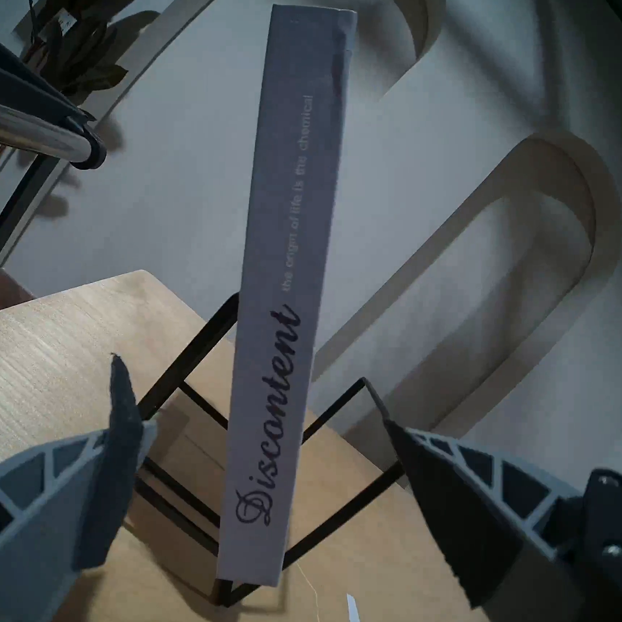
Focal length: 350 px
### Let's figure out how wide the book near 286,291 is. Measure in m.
Looks like 0.029 metres.

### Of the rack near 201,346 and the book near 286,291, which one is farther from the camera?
I'd go with the rack.

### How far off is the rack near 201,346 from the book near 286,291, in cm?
Straight line: 5.7 centimetres.

